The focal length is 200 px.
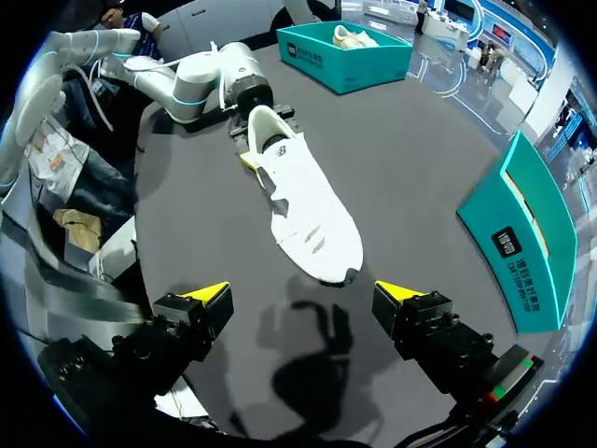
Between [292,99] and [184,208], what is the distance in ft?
1.254

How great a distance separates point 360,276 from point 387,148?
26.6 centimetres

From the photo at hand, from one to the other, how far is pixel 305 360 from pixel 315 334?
0.047 meters

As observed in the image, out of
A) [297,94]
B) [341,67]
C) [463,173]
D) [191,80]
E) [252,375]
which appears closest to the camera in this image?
[252,375]

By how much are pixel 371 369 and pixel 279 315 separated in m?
0.170

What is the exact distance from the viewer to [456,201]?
312 mm

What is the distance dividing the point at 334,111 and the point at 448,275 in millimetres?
431

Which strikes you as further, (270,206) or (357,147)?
(357,147)

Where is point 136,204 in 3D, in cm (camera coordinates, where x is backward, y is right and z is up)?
(-37.8, -43.0, 2.6)

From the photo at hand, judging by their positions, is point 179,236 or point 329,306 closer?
point 329,306

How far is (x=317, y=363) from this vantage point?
0.233 m

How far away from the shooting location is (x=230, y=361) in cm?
23.9

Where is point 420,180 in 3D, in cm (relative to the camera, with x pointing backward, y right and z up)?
(-33.7, 23.1, 6.8)

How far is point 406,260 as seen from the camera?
283 mm

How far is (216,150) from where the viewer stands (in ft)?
1.345

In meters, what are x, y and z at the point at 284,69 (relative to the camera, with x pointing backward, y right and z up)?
(-0.553, -0.062, 0.507)

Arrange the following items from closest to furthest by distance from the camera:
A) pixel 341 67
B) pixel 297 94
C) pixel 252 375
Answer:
pixel 252 375, pixel 341 67, pixel 297 94

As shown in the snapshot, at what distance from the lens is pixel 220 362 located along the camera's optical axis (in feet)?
0.779

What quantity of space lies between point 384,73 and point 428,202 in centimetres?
42.1

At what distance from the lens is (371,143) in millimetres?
381

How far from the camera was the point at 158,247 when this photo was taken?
0.327m

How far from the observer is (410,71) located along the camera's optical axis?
52.4 cm

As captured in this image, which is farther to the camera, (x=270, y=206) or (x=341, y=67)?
(x=341, y=67)
